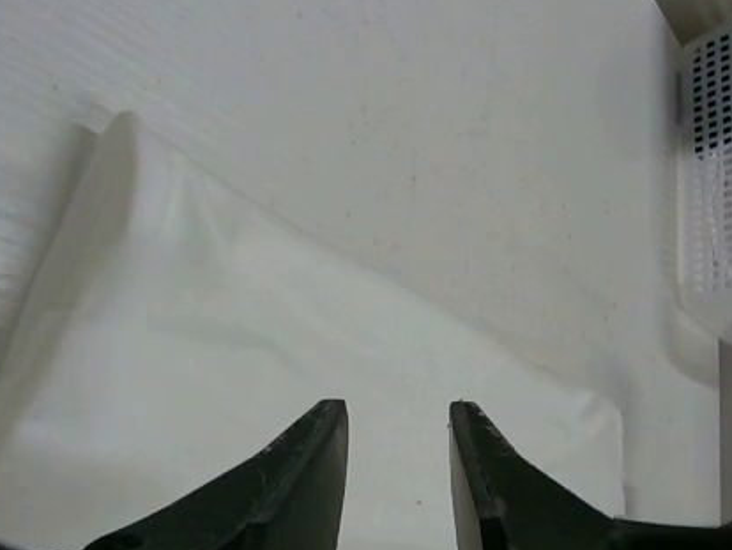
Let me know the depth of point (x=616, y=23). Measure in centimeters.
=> About 55.5cm from the camera.
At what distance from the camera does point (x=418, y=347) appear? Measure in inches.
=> 12.1in, roughly.
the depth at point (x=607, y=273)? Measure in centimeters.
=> Depth: 49.2cm.
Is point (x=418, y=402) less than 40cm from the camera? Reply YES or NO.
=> YES
